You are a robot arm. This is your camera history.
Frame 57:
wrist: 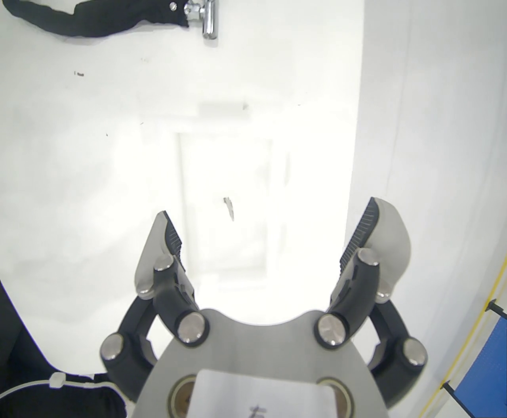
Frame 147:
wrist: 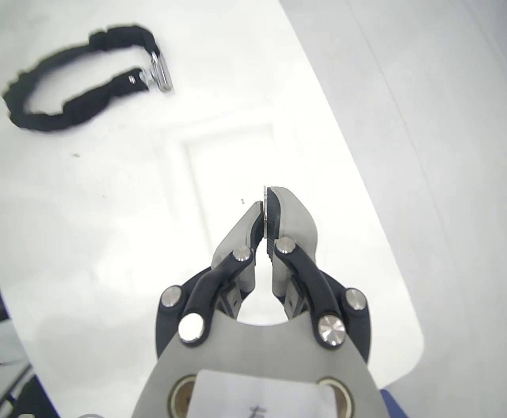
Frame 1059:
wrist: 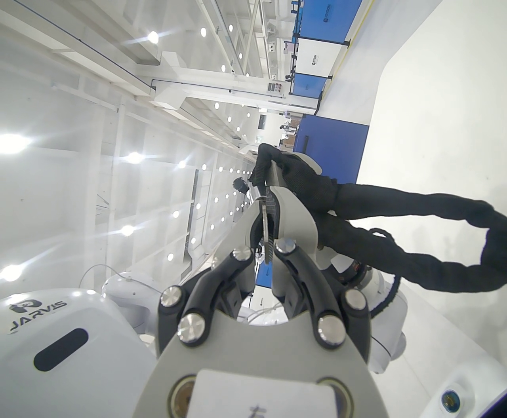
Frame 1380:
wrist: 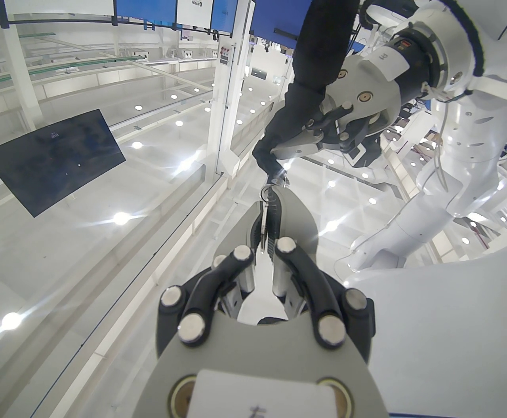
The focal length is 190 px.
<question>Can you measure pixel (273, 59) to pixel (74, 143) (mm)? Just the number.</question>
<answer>6101</answer>
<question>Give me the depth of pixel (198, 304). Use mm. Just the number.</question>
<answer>67</answer>
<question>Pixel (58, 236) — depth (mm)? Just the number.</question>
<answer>3064</answer>
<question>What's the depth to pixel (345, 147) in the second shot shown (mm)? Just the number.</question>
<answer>265</answer>
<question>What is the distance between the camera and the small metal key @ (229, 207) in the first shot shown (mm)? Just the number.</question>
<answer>285</answer>
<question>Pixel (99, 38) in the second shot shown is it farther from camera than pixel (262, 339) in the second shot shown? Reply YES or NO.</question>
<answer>YES.</answer>
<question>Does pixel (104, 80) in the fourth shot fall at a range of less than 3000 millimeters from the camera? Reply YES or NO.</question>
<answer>NO.</answer>
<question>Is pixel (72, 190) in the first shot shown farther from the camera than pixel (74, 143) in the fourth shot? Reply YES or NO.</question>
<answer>NO.</answer>
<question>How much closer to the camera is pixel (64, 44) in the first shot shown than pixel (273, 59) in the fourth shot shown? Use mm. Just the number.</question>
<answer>5979</answer>
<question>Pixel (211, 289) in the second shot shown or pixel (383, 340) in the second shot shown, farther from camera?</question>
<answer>pixel (383, 340) in the second shot shown</answer>
